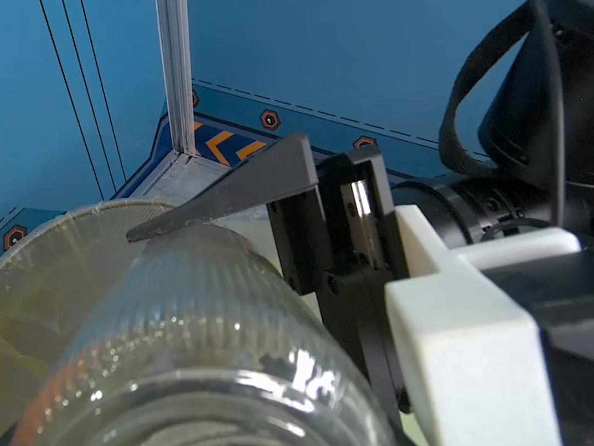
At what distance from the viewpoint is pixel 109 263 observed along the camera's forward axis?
375 millimetres

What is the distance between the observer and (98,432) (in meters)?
0.055

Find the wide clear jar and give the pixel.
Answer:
[202,358]

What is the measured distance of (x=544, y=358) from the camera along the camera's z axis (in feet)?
0.248

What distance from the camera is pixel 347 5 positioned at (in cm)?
61.7

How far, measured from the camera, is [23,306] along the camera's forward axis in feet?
1.001

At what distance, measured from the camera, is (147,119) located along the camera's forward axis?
74.4 centimetres

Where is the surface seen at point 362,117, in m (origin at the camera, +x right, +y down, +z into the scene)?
(0.110, -0.181, 0.735)

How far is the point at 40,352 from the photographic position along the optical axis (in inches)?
12.32

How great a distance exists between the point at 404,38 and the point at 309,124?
0.719ft

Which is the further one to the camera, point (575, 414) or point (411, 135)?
point (411, 135)

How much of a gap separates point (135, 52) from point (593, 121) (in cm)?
67.7

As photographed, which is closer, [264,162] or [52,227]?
[264,162]

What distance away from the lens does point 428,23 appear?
0.606 meters

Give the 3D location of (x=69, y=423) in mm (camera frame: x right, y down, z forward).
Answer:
(-38, 32, 55)

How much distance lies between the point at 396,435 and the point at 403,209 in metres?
0.080

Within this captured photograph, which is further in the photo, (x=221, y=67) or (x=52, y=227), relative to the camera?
(x=221, y=67)
